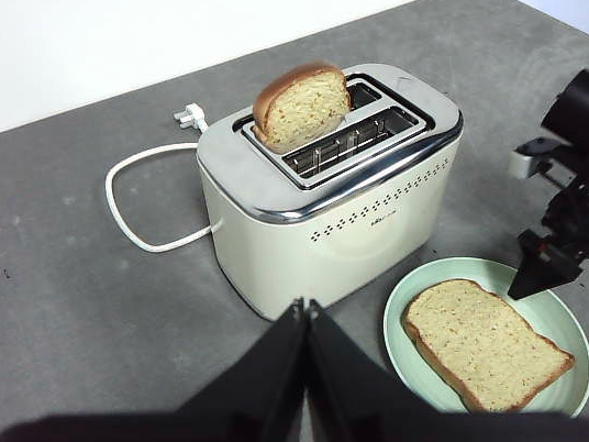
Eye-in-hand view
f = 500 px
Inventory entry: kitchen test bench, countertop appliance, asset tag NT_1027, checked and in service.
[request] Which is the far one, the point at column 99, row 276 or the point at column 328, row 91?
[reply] The point at column 99, row 276 sits farther back.
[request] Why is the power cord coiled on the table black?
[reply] The power cord is actually white, not black.
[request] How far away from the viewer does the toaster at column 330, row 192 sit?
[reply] 16 inches or so.
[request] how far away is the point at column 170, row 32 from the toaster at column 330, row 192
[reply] Roughly 21 inches in a straight line.
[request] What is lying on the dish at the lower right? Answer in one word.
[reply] Bread
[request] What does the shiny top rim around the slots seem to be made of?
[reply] Polished metal
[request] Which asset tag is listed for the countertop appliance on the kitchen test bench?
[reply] The asset tag listed is NT_1027.
